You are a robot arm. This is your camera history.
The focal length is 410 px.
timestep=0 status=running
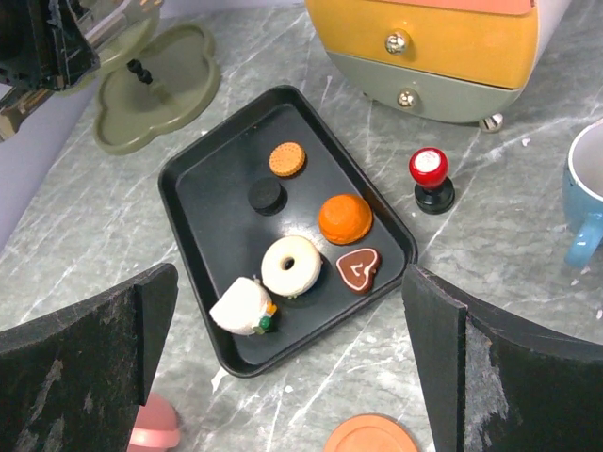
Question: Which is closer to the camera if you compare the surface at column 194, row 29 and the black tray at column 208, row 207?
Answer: black tray at column 208, row 207

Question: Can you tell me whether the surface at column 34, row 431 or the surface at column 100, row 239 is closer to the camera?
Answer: surface at column 34, row 431

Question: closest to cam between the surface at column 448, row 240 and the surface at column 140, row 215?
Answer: surface at column 448, row 240

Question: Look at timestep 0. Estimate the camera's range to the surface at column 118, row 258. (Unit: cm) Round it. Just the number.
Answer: 59

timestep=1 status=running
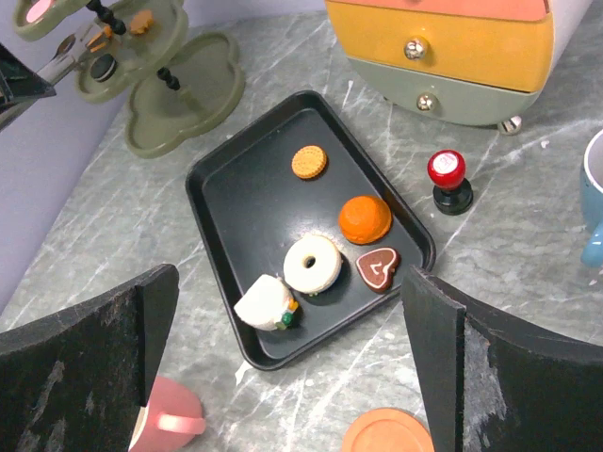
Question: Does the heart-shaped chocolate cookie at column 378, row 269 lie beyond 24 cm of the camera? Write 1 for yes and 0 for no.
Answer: 1

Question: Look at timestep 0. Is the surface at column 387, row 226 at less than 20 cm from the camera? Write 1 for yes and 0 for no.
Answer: 0

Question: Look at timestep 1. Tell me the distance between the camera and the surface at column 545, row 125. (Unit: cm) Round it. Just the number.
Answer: 45

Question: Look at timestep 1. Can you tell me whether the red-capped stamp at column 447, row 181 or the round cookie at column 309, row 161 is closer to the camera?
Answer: red-capped stamp

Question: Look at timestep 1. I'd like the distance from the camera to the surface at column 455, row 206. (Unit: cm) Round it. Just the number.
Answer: 44

